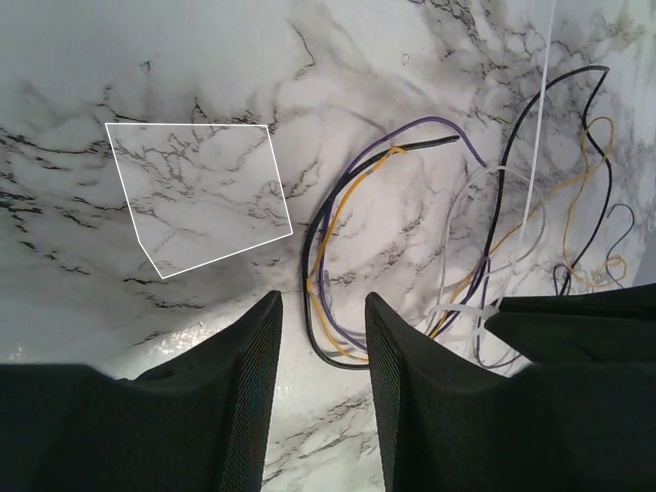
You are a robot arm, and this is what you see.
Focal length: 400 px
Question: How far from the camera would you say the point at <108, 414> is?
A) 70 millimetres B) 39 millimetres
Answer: B) 39 millimetres

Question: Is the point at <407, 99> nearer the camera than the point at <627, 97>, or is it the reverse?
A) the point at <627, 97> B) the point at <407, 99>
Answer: B) the point at <407, 99>

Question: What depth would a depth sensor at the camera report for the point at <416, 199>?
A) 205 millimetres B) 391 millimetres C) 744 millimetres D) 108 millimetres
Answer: A) 205 millimetres

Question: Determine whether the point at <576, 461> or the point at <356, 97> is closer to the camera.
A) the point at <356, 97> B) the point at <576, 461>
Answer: B) the point at <576, 461>

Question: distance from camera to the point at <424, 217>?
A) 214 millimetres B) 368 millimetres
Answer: A) 214 millimetres

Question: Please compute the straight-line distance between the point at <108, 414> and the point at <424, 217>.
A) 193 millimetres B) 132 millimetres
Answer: A) 193 millimetres

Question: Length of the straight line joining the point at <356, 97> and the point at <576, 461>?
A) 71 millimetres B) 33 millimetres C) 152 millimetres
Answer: C) 152 millimetres

